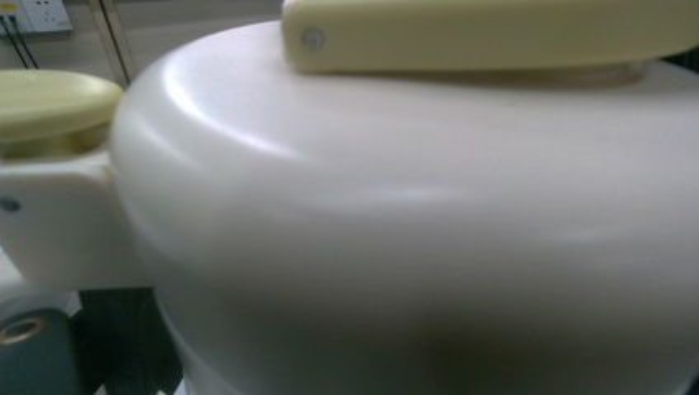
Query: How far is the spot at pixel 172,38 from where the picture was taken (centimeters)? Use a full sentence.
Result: Along the camera's viewing axis, the spot at pixel 172,38 is 117.0 cm out.
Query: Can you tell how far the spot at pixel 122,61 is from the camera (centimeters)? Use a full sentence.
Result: Measured from the camera, the spot at pixel 122,61 is 111.4 cm away.
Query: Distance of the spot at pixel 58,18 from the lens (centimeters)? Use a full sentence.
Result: The distance between the lens and the spot at pixel 58,18 is 96.3 cm.
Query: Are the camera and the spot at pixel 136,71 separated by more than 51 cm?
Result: yep
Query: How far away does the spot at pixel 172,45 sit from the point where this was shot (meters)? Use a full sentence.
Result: Seen from the camera, the spot at pixel 172,45 lies at a depth of 1.181 m.
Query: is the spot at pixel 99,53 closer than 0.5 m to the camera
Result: nope
